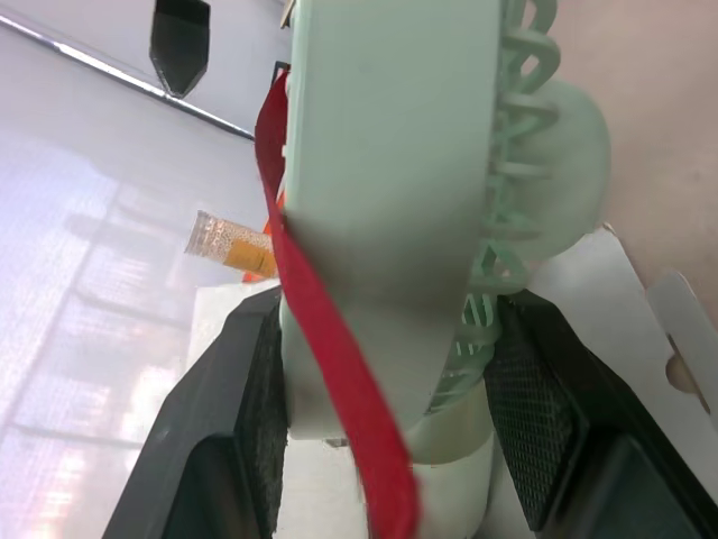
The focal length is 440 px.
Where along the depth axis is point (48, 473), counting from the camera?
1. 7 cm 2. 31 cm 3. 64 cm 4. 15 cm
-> 3. 64 cm
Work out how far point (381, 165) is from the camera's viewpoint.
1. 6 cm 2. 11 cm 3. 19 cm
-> 1. 6 cm
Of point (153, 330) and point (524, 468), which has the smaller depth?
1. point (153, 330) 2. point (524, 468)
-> 2. point (524, 468)
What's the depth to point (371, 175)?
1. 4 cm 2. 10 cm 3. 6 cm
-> 3. 6 cm
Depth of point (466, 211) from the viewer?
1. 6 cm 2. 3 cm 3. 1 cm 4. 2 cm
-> 1. 6 cm
